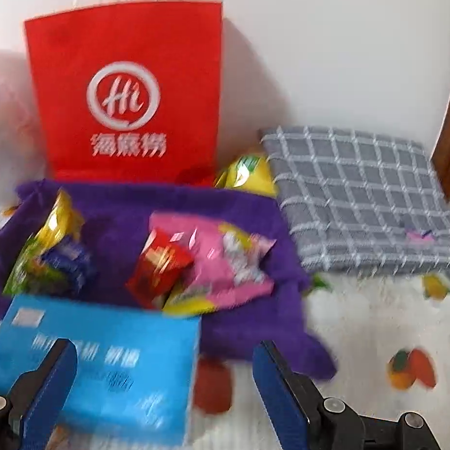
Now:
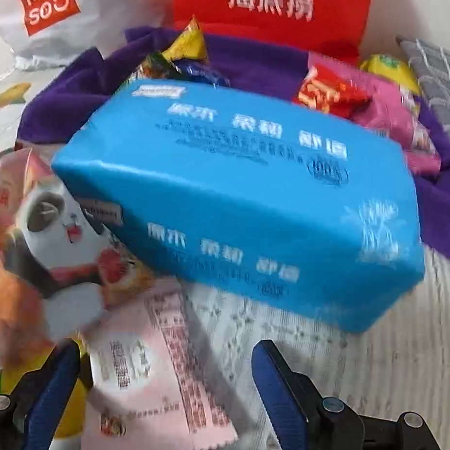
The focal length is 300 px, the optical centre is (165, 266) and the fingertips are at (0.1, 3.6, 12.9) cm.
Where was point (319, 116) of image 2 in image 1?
[133, 317]
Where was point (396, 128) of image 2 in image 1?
[216, 281]
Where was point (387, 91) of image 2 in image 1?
[210, 245]
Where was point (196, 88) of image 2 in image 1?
[52, 307]
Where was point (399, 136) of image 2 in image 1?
[221, 284]
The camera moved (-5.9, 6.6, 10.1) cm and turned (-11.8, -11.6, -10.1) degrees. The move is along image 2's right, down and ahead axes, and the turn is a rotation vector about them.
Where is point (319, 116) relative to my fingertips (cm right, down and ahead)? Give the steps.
In image 1: (133, 317)
Lens distortion: too large to triangulate
Depth by eye ≈ 11.6 cm
Right of the camera ≈ 7.3 cm
Down from the camera ≈ -7.2 cm
Offset = (right, down, depth) - fingertips = (7.3, -7.2, 11.6) - (0.1, 3.6, 12.9) = (7.2, -10.8, -1.3) cm
Would the fingertips close on that exact spot? no
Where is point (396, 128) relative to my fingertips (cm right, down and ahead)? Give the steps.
In image 1: (216, 281)
Lens distortion: too large to triangulate
Depth by eye ≈ 14.2 cm
Right of the camera ≈ 15.7 cm
Down from the camera ≈ -9.4 cm
Offset = (right, down, depth) - fingertips = (15.7, -9.4, 14.2) - (0.1, 3.6, 12.9) = (15.6, -13.0, 1.3) cm
Would the fingertips close on that exact spot? no
